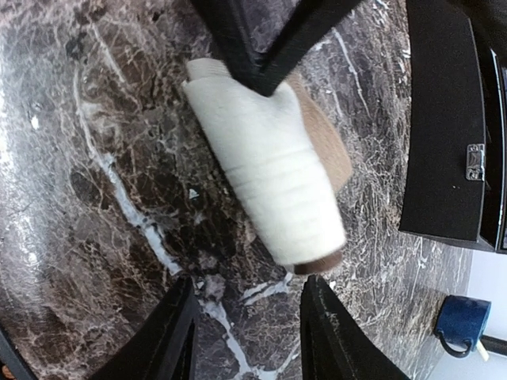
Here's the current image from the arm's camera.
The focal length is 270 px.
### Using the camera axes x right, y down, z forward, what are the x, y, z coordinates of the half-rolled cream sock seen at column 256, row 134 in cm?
(0.4, -2.0, 9.6)

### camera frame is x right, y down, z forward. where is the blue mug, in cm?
(34.8, 20.0, 30.3)

